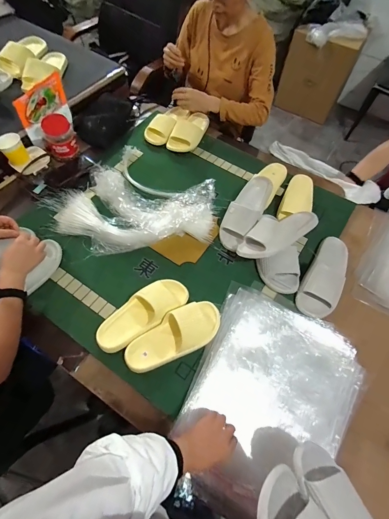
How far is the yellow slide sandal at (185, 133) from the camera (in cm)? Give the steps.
Edges: (199, 113), (178, 153)
Actual size ~ 17.2 cm
Size in pixels = sqrt((199 - 178)**2 + (153 - 113)**2) = 45 px
Focal length ~ 290 px
Distance from the camera = focal length * actual size / size in pixels = 290 * 17.2 / 45 = 110.8 cm
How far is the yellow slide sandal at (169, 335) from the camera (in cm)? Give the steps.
Edges: (123, 357), (219, 315)
Actual size ~ 26.1 cm
Size in pixels = sqrt((219 - 123)**2 + (357 - 315)**2) = 105 px
Distance from the camera = focal length * actual size / size in pixels = 290 * 26.1 / 105 = 72.1 cm
